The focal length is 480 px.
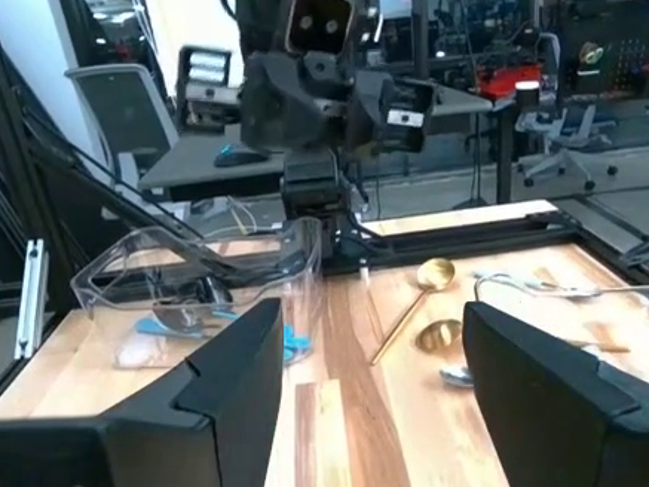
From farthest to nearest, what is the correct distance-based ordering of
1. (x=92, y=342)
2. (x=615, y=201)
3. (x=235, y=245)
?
(x=615, y=201) → (x=235, y=245) → (x=92, y=342)

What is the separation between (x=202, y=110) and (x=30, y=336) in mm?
440

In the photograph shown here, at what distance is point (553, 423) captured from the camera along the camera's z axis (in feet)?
0.23

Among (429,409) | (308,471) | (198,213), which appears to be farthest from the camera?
(198,213)

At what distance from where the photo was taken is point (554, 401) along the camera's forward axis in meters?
0.07

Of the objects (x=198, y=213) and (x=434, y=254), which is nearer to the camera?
(x=434, y=254)

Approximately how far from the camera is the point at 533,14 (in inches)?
124.77

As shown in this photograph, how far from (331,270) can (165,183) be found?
1.765ft

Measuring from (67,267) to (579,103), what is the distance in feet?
7.38

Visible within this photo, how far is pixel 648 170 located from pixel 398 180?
5.764 ft

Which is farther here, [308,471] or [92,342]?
[92,342]

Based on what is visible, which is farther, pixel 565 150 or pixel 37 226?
pixel 565 150

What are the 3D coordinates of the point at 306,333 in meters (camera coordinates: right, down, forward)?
(-0.020, 0.102, 0.551)

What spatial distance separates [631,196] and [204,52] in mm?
3426

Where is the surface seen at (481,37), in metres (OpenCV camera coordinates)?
(1.074, -1.401, 3.193)

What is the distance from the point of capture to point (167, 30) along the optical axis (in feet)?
9.41

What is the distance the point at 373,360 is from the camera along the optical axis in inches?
19.87

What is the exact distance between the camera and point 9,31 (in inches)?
112.09

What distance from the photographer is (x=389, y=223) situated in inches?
32.26

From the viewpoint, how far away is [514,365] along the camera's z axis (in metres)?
0.08

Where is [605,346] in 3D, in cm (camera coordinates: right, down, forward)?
(28.3, 10.4, 47.3)

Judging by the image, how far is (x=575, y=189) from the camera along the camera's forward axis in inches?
125.60
